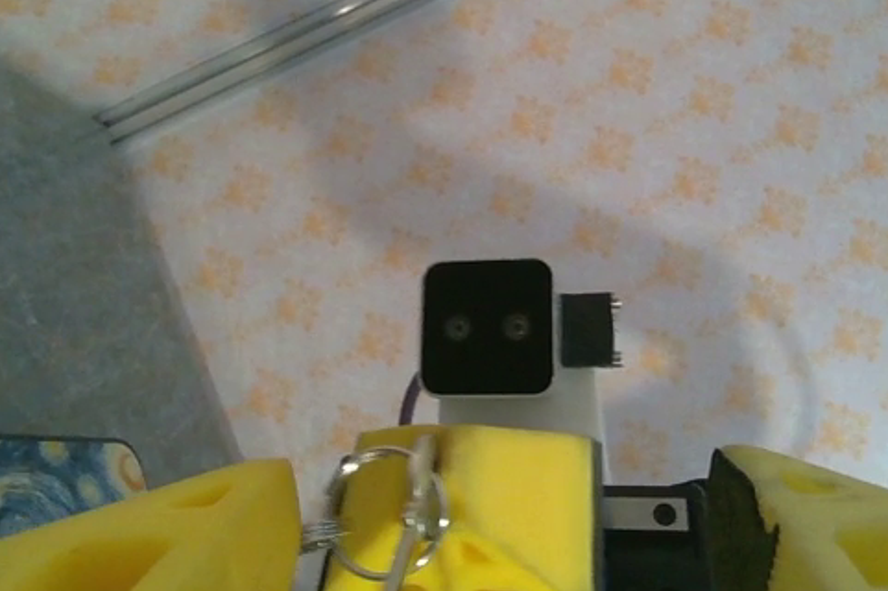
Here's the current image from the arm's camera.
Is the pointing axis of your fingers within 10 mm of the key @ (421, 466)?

No

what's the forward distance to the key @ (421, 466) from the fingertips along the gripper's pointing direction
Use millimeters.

21

